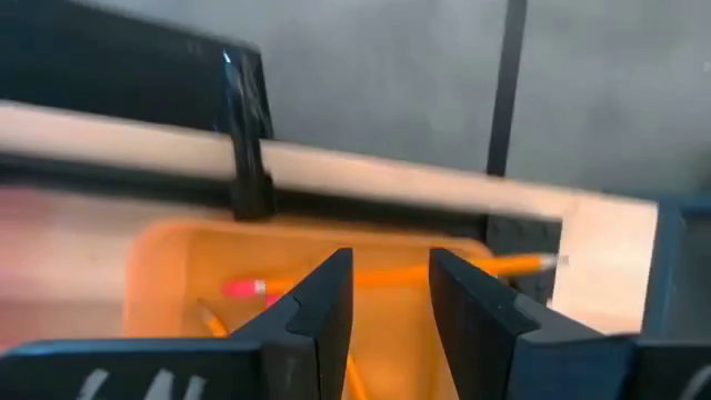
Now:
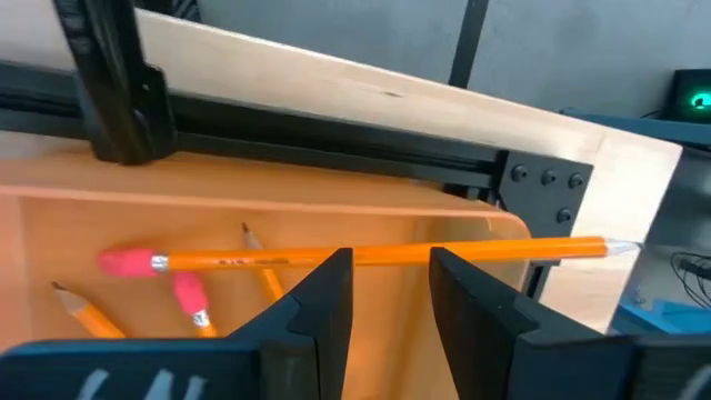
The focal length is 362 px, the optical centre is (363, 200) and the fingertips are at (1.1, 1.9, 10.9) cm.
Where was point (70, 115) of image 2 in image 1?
[224, 196]
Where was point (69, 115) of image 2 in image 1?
[223, 196]
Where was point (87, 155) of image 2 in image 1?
[228, 218]
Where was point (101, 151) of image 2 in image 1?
[237, 214]
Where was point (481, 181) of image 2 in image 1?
[472, 231]
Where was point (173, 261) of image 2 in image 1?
[269, 285]
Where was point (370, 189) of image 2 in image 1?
[392, 234]
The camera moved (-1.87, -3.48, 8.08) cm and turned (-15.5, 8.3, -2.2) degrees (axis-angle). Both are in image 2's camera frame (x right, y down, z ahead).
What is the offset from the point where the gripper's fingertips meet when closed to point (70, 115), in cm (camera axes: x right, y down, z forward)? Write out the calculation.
In image 1: (224, 196)
Lens distortion: small
With the camera's turn undone = (224, 196) rotated by (15.5, -8.3, 2.2) degrees = (154, 84)
Shift in x = 154 - 70 = 84 px
Pixels from centre = 154 - 363 = -209 px
Depth = (focal length * move right - pixels from centre * move ahead) / shift = (362 * (-1.87) - (-209) * 8.08) / 84 = (-676.94 - (-1688.72)) / 84 = 1011.78 / 84 = 12.0 cm
Right of the camera = (x - centre x) * depth / focal length = (70 - 363) * 12.0 / 362 = -9.7 cm
Down from the camera = (y - centre y) * depth / focal length = (115 - 200) * 12.0 / 362 = -2.8 cm
Offset = (right, down, depth) - fingertips = (-9.7, -2.8, 12.0) - (1.1, 1.9, 10.9) = (-10.8, -4.7, 1.1) cm
Between the fingers? no
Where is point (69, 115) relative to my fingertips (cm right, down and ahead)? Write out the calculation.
In image 1: (223, 196)
Lens distortion: small
With the camera's turn undone = (223, 196) rotated by (15.5, -8.3, 2.2) degrees = (153, 84)
Shift in x = 153 - 69 = 84 px
Pixels from centre = 153 - 363 = -210 px
Depth = (focal length * move right - pixels from centre * move ahead) / shift = (362 * (-1.87) - (-210) * 8.08) / 84 = (-676.94 - (-1696.8)) / 84 = 1019.86 / 84 = 12.1 cm
Right of the camera: about -10.0 cm
Down from the camera: about -2.9 cm
Offset = (right, down, depth) - fingertips = (-10.0, -2.9, 12.1) - (1.1, 1.9, 10.9) = (-11.1, -4.8, 1.2) cm
Between the fingers? no
